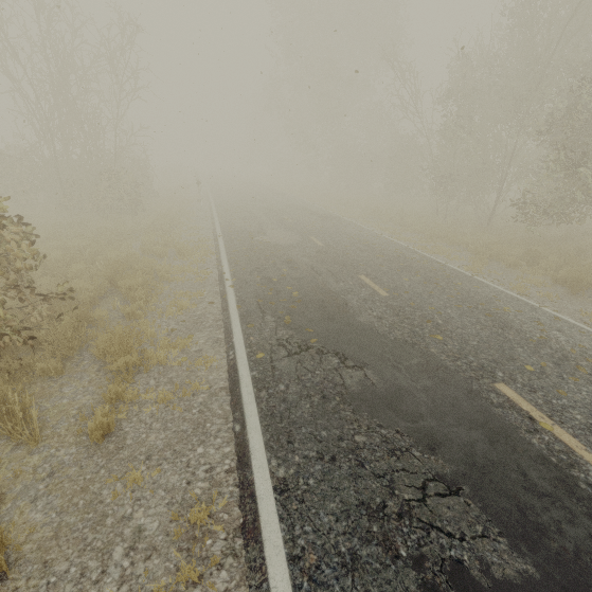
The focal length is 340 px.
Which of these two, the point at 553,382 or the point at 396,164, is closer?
the point at 553,382

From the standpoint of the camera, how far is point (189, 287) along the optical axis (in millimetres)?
9032

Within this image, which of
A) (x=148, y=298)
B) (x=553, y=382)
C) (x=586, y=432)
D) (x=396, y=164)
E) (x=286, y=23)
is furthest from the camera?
(x=286, y=23)

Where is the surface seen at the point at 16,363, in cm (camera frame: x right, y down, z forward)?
(-408, 99, 496)

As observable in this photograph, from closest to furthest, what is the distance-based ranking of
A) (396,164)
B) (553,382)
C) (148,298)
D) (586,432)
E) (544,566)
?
(544,566)
(586,432)
(553,382)
(148,298)
(396,164)

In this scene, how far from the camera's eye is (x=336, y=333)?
643cm

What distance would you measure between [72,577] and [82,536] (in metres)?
0.35

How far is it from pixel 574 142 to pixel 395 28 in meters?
27.2

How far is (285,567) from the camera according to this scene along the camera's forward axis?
9.34ft

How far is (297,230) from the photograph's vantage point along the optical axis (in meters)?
15.1

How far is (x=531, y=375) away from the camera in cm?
531

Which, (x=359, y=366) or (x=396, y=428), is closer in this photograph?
(x=396, y=428)

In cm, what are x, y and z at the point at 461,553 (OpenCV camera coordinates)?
(140, 219, 292)

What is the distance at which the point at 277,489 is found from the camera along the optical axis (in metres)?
3.49

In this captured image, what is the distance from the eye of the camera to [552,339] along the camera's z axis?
6526 millimetres

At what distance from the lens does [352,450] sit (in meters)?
3.91

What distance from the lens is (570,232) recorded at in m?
16.0

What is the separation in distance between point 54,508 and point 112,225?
13.6 meters

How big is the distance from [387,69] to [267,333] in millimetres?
34214

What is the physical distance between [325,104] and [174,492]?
3100cm

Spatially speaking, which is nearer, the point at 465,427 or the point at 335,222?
the point at 465,427
